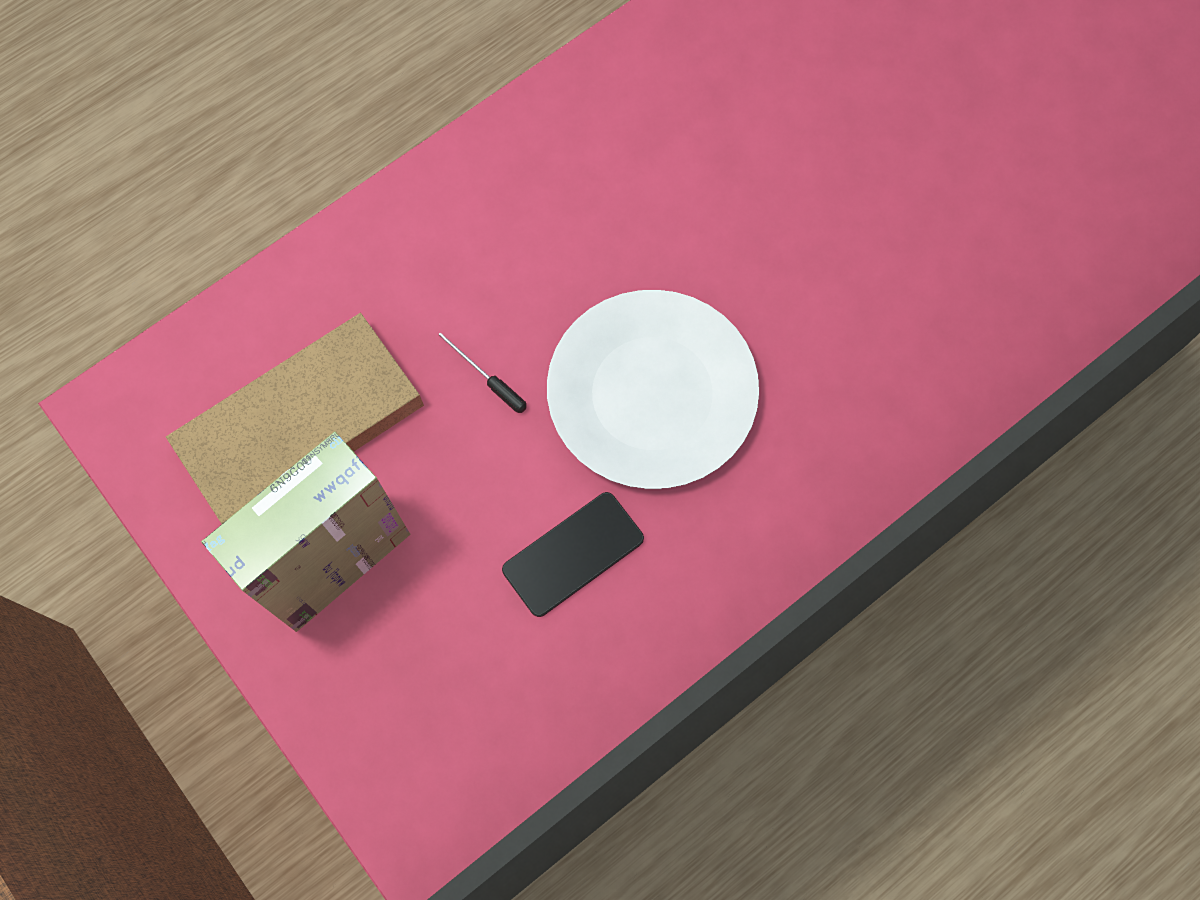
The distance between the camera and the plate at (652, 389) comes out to 1.5 m.
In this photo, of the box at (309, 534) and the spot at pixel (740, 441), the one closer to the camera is the box at (309, 534).
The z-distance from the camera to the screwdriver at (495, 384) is 1.5 m.
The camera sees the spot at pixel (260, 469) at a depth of 1.5 m.
